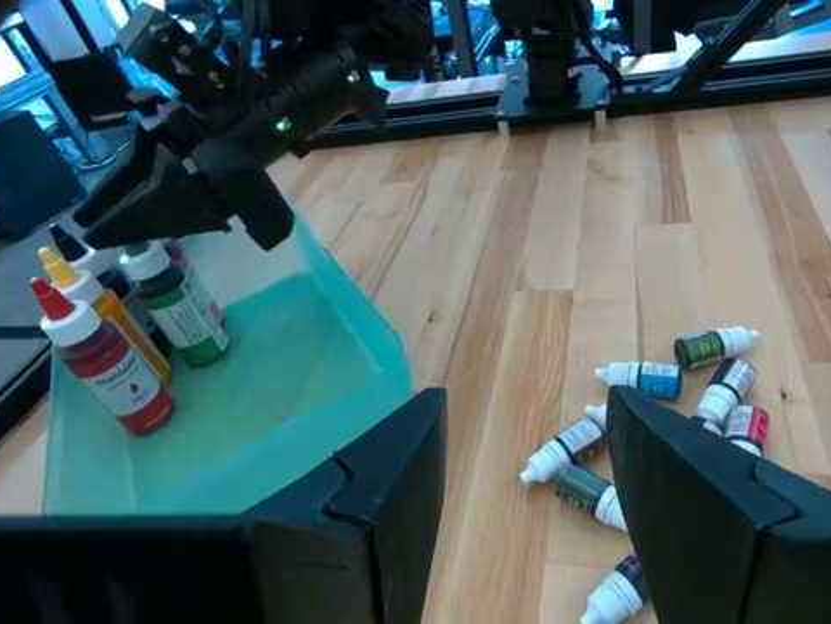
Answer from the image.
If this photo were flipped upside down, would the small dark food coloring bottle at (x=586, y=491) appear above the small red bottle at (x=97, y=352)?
yes

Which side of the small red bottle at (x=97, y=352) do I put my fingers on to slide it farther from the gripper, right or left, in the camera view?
right

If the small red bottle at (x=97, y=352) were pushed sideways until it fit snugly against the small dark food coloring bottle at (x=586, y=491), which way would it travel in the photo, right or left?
right

